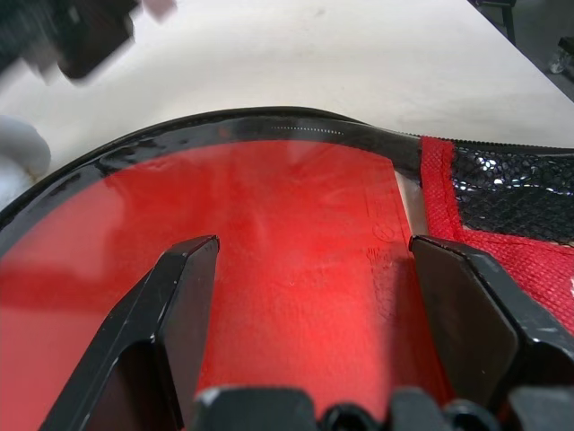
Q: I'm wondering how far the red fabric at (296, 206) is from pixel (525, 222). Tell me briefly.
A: 0.075 m or so.
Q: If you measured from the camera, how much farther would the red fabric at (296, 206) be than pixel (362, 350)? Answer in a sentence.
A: That's about 0.036 m.
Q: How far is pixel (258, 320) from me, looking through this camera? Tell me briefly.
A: 0.102 m.
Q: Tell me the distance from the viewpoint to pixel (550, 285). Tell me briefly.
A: Approximately 0.095 m.
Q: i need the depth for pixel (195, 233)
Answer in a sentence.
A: Its depth is about 0.126 m.
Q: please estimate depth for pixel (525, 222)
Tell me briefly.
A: 0.111 m.
